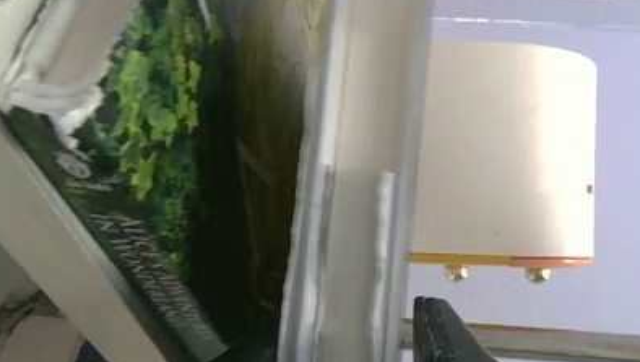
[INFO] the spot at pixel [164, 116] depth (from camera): 12 cm.
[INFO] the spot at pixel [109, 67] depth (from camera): 10 cm.
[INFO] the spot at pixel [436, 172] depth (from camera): 54 cm.
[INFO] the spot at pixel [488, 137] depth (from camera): 53 cm.
